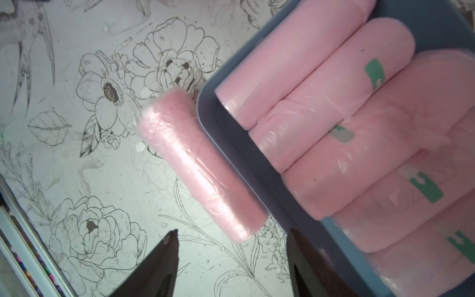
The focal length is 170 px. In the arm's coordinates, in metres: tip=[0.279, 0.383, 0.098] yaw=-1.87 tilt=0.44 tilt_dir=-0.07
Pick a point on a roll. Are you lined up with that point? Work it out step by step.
Roll: at (169, 128)
Going straight down, the gripper lands at: (240, 211)
Gap right in the image ≈ -0.058 m
Gap up in the image ≈ 0.063 m
Image right, in the arm's axes = (cos(yaw), sin(yaw)) = (cos(-1.87), sin(-1.87)) = (-0.295, -0.956)
Image up, in the arm's axes = (-sin(yaw), cos(yaw)) = (0.956, -0.295)
Move = gap right * image right + gap up * image up = -0.058 * (-0.295, -0.956) + 0.063 * (0.956, -0.295) = (0.077, 0.037) m
New position = tip + move = (0.279, 0.383) + (0.077, 0.037) = (0.356, 0.420) m
Distance to move = sqrt(0.077^2 + 0.037^2) = 0.085 m
Lined up (within 0.02 m)? 0.085 >= 0.02, so no
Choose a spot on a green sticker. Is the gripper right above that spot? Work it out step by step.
Green sticker: at (373, 68)
Going straight down, the gripper lands at: (240, 211)
Gap right in the image ≈ 0.095 m
Gap up in the image ≈ 0.103 m
Image right, in the arm's axes = (cos(yaw), sin(yaw)) = (cos(-1.87), sin(-1.87)) = (-0.295, -0.956)
Image up, in the arm's axes = (-sin(yaw), cos(yaw)) = (0.956, -0.295)
Move = gap right * image right + gap up * image up = 0.095 * (-0.295, -0.956) + 0.103 * (0.956, -0.295) = (0.070, -0.121) m
New position = tip + move = (0.279, 0.383) + (0.070, -0.121) = (0.349, 0.262) m
Distance to move = sqrt(0.070^2 + (-0.121)^2) = 0.140 m
Lined up (within 0.02 m)? 0.140 >= 0.02, so no
